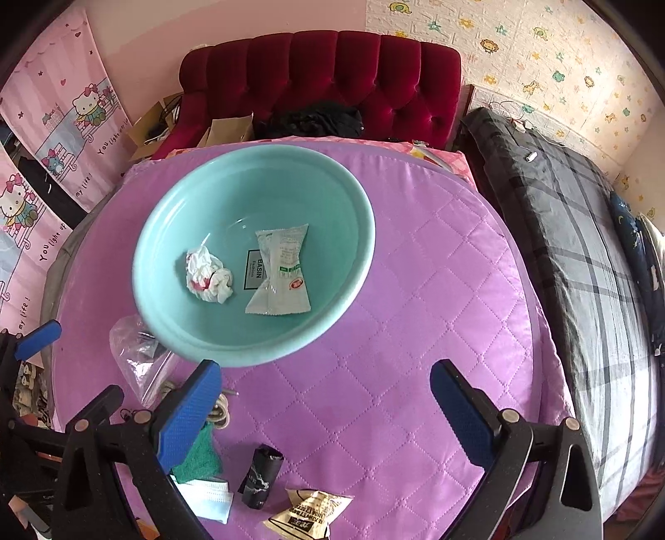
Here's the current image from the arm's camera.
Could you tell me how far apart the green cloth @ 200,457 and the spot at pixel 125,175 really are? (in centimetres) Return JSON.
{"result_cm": 57.9}

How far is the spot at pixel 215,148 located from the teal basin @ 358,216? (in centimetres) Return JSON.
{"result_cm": 38.5}

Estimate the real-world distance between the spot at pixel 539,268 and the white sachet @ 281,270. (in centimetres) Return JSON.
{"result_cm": 78.2}

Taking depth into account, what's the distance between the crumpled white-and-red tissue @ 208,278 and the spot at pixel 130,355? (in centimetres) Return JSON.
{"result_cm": 13.9}

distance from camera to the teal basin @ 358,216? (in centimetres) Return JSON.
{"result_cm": 24.8}

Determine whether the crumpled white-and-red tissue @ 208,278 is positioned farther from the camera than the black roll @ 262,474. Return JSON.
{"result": true}

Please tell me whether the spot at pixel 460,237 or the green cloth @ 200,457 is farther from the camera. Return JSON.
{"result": "spot at pixel 460,237"}

